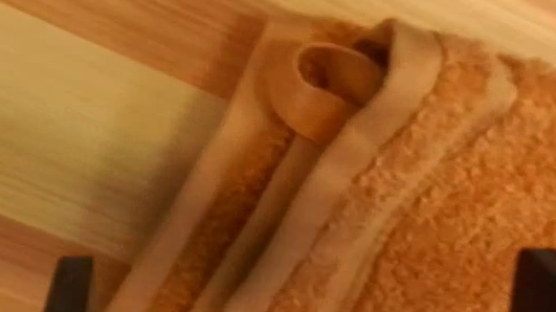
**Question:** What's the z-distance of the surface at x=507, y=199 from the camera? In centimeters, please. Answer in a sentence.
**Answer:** The depth of the surface at x=507, y=199 is 23.9 cm.

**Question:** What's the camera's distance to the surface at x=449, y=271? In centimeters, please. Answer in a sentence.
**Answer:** The camera sees the surface at x=449, y=271 at a depth of 24.5 cm.

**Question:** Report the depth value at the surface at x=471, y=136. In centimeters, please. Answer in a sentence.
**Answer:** The z-distance from the camera to the surface at x=471, y=136 is 22.8 cm.

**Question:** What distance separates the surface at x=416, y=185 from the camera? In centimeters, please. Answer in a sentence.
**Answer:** Along the camera's viewing axis, the surface at x=416, y=185 is 22.9 cm out.

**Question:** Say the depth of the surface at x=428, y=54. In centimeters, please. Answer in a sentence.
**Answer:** The surface at x=428, y=54 has a depth from the camera of 22.0 cm.

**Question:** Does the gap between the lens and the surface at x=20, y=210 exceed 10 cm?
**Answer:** yes

